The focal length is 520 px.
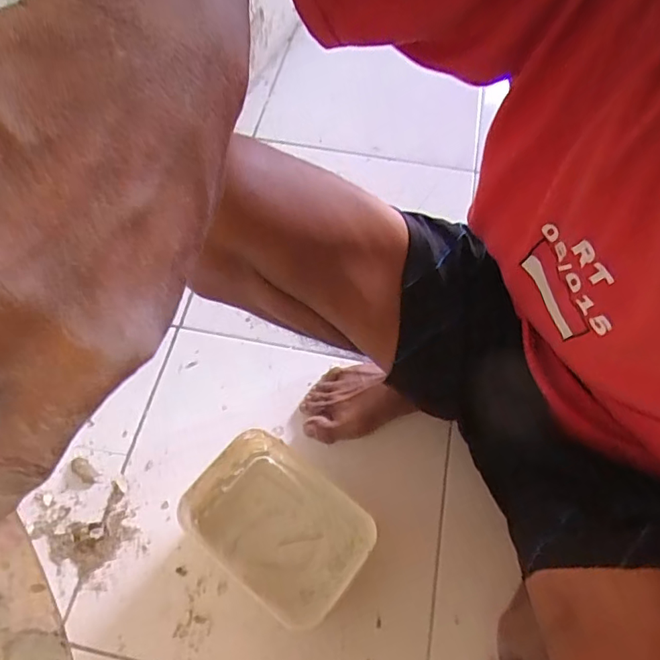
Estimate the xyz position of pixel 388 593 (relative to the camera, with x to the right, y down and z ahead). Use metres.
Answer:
(0.068, 0.304, 0.605)

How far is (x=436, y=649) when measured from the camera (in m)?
0.579

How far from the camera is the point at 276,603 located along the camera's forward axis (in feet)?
1.953

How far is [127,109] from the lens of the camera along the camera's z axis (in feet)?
0.380

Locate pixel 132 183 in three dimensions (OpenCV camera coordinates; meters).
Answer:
(-0.044, -0.033, 0.116)

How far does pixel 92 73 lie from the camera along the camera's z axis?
0.370ft

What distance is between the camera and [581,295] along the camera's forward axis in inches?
11.64

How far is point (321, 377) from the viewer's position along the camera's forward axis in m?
0.717

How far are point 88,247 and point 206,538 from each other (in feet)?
1.883

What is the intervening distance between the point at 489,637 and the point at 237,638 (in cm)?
28.1

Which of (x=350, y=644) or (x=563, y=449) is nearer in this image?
(x=563, y=449)

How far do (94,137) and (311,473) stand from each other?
22.16 inches

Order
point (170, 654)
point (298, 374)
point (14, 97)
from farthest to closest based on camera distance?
point (298, 374) > point (170, 654) > point (14, 97)

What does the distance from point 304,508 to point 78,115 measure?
1.958ft

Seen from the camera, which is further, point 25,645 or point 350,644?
point 350,644

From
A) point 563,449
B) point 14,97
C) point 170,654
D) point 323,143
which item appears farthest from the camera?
point 323,143

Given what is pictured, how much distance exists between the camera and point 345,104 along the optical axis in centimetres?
90.0

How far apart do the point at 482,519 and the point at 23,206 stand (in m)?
0.635

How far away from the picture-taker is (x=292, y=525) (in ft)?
2.083

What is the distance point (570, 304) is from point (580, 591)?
217 mm

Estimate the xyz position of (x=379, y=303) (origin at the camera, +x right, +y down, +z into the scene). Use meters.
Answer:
(0.044, -0.023, 0.460)

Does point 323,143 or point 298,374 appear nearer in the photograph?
point 298,374

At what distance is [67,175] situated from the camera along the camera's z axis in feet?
0.355
